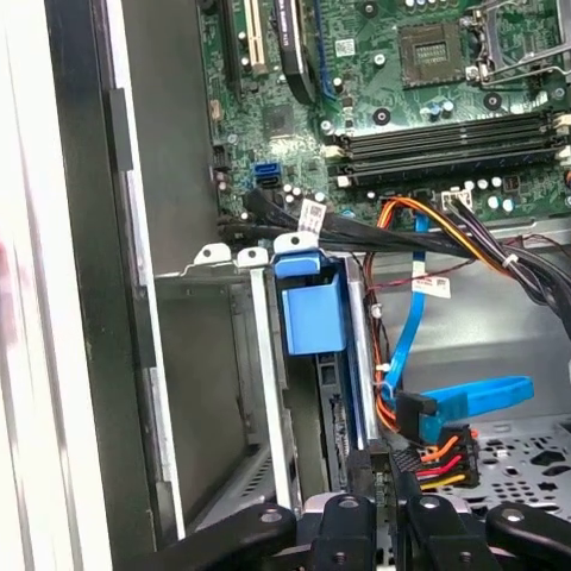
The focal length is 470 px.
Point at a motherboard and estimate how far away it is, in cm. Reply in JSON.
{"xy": [349, 104], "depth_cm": 32.4}
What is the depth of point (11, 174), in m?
0.37
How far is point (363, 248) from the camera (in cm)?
26.7
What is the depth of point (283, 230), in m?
0.27
